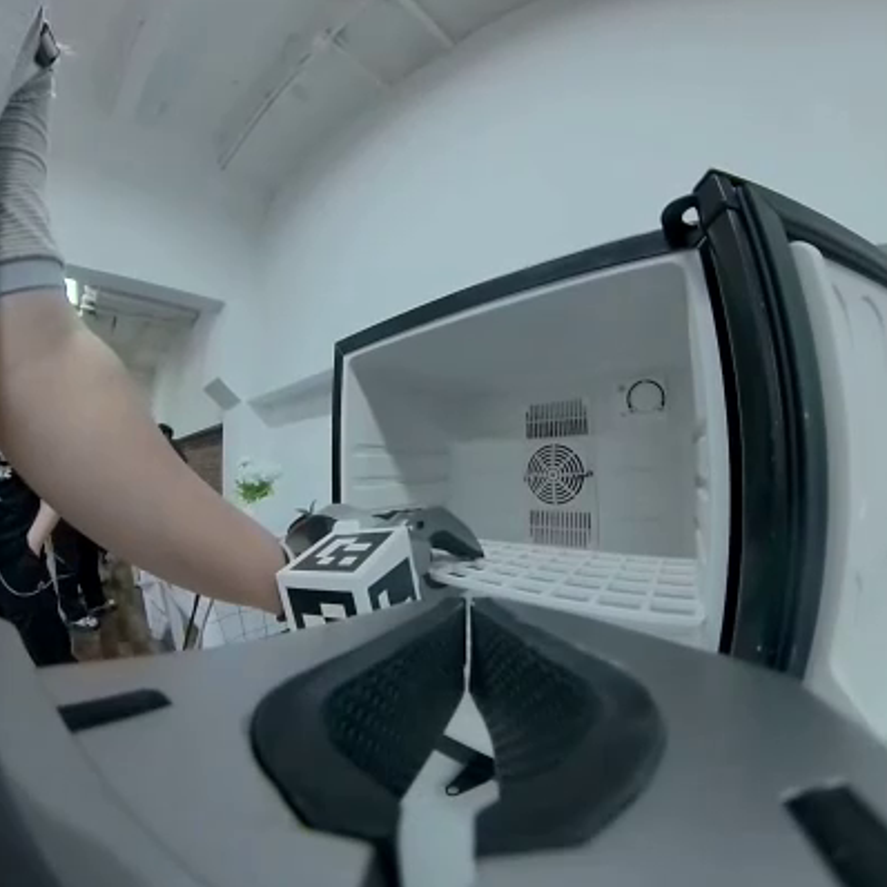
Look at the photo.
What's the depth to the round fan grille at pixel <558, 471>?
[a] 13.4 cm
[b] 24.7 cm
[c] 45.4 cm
[c] 45.4 cm
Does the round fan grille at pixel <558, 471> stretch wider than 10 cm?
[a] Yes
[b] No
[b] No
